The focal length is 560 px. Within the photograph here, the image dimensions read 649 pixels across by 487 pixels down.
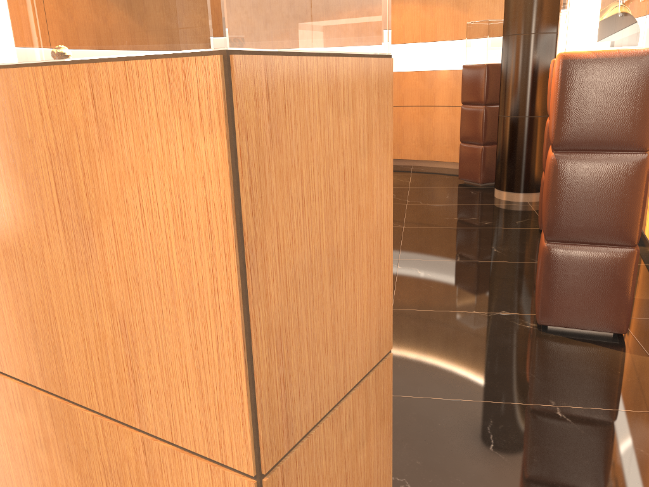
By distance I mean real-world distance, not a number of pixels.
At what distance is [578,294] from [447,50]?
6008 mm

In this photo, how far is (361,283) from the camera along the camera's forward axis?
890 mm

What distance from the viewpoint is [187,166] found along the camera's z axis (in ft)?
2.07

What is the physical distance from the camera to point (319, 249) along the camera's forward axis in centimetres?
76

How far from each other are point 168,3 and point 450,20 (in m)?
8.23

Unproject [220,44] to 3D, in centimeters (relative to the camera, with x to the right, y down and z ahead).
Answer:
(-11, -20, 57)

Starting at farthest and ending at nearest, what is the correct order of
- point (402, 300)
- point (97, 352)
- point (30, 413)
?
point (402, 300), point (30, 413), point (97, 352)

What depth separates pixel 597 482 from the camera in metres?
2.00

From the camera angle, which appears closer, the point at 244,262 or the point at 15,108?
the point at 244,262

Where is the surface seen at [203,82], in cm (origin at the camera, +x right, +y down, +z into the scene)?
(-13, -17, 59)

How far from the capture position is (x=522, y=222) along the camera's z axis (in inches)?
214

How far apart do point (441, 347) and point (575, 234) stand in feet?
3.04

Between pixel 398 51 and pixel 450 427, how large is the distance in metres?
7.27

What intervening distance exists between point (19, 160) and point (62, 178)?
94 mm

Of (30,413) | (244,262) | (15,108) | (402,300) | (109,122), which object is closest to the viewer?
(244,262)

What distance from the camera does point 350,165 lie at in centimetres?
81

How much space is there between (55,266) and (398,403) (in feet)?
6.49

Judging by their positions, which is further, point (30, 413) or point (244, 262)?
point (30, 413)

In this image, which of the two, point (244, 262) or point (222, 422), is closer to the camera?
point (244, 262)

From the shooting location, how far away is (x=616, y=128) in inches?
108

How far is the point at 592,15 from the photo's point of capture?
269cm

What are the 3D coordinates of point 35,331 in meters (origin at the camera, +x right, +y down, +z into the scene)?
(-0.46, 0.14, 0.90)

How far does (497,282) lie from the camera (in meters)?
3.93
